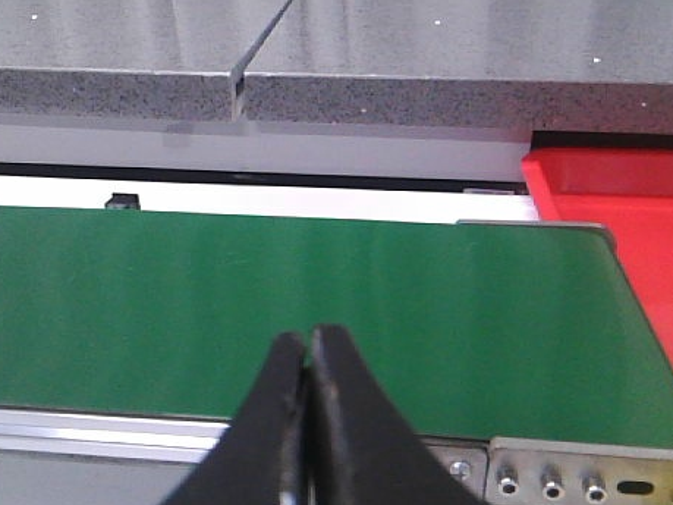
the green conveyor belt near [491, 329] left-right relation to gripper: right
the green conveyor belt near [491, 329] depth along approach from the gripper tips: 165 millimeters
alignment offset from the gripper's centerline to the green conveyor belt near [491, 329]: right by 74 millimeters and down by 90 millimeters
